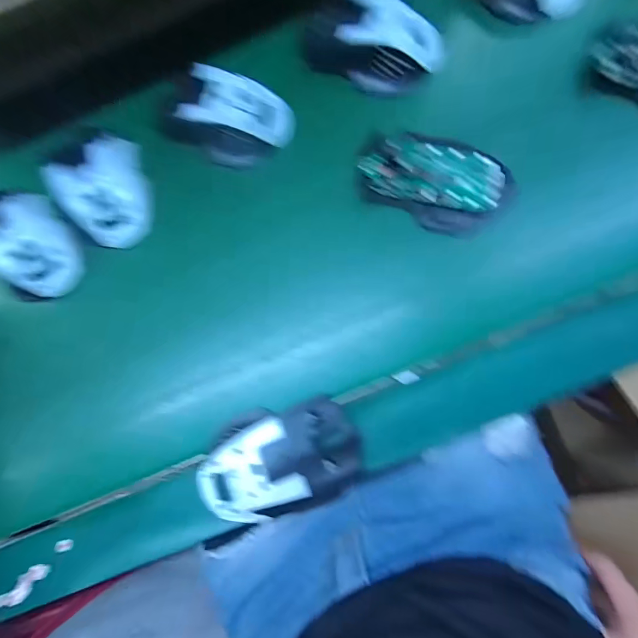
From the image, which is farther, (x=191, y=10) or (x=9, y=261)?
(x=191, y=10)

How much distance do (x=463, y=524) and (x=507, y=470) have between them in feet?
0.216

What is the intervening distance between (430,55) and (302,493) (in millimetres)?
350

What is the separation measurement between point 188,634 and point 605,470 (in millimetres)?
611

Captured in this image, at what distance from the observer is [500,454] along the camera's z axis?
36.1 cm

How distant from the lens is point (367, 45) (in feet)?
0.963

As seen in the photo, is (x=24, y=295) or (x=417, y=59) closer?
(x=417, y=59)

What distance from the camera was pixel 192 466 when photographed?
283mm

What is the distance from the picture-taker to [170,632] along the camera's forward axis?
1.674 ft

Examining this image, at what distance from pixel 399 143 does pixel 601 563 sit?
1.410 ft

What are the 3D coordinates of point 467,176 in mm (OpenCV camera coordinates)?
(114, -109, 287)

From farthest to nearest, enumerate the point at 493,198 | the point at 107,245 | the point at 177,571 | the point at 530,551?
the point at 177,571, the point at 530,551, the point at 107,245, the point at 493,198

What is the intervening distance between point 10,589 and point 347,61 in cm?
48.6

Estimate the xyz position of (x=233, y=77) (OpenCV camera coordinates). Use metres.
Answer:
(-0.070, -0.198, 0.307)

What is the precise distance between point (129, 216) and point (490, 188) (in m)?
0.291

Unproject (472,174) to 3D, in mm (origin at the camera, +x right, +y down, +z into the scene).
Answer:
(118, -110, 286)

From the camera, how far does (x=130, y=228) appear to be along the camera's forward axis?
316mm

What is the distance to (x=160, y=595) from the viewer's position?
1.792ft

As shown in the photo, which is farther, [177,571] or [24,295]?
[177,571]

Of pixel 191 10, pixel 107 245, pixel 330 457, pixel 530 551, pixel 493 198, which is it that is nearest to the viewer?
pixel 330 457

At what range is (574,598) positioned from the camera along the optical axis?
33.4cm

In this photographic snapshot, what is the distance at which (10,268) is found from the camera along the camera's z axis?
0.307m

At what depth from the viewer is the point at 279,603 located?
373mm
